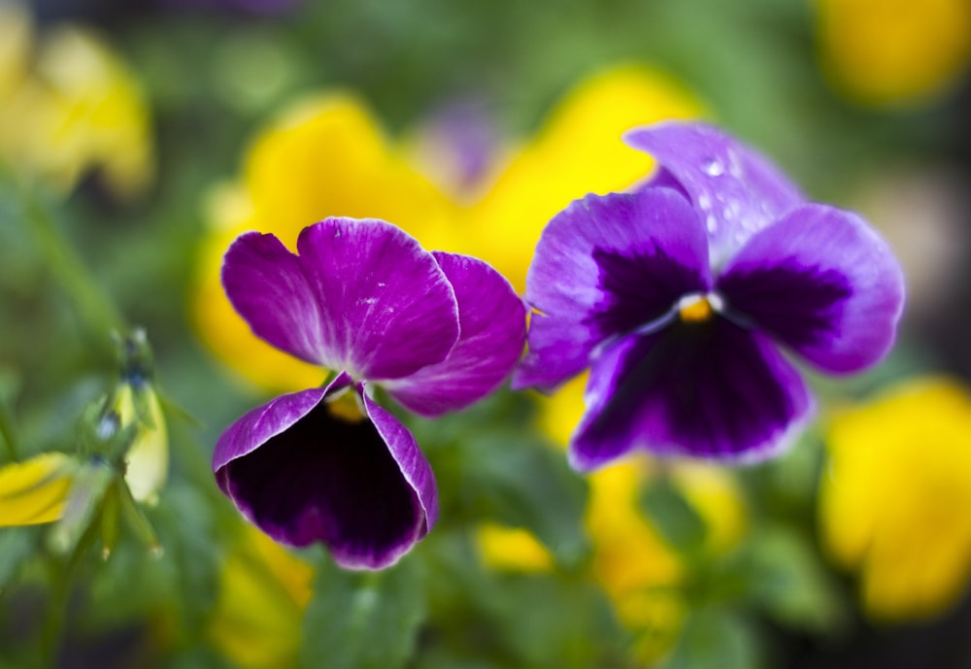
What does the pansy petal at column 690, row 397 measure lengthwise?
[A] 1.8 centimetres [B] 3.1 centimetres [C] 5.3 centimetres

[B] 3.1 centimetres

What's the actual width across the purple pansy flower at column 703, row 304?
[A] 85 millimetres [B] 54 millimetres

[B] 54 millimetres

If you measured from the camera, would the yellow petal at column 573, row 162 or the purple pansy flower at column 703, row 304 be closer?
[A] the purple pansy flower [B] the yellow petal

[A] the purple pansy flower

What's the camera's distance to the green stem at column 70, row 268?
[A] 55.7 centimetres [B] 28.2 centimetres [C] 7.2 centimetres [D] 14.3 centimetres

[B] 28.2 centimetres

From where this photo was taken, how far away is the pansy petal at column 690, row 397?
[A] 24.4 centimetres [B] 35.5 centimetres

[A] 24.4 centimetres

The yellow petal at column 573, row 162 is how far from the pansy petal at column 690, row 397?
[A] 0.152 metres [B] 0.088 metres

[B] 0.088 metres

